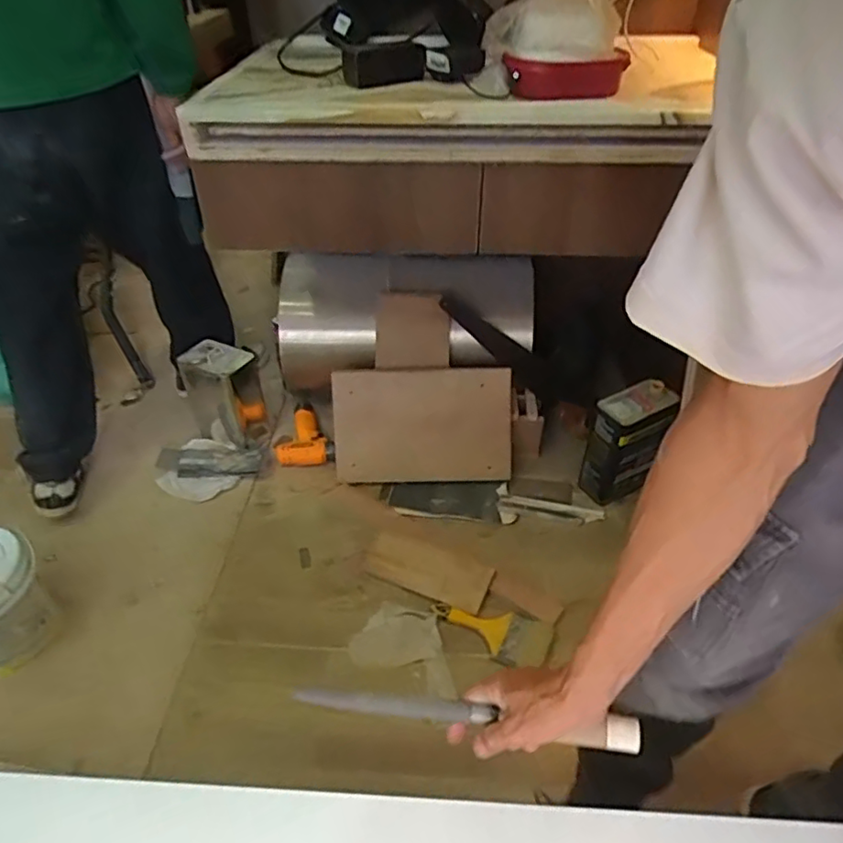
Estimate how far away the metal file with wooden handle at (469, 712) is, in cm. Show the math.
Opposite edges: (295, 693), (641, 736)
Actual size ≈ 32.5 cm
Apparent size = sqrt((641 - 295)^2 + (736 - 693)^2) = 349 px
Focal length ≈ 600 px
Distance from the camera = focal length * actual size / apparent size = 600 * 32.5 / 349 = 55.9 cm
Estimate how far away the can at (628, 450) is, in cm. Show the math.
Opposite edges: (656, 379), (594, 502)
Actual size ≈ 30.7 cm
Apparent size = sqrt((656 - 594)^2 + (502 - 379)^2) = 138 px
Distance from the camera = focal length * actual size / apparent size = 600 * 30.7 / 138 = 133.5 cm
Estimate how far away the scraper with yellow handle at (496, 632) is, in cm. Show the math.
Opposite edges: (437, 615), (553, 629)
Actual size ≈ 22.1 cm
Apparent size = sqrt((553 - 437)^2 + (629 - 615)^2) = 117 px
Distance from the camera = focal length * actual size / apparent size = 600 * 22.1 / 117 = 113.3 cm
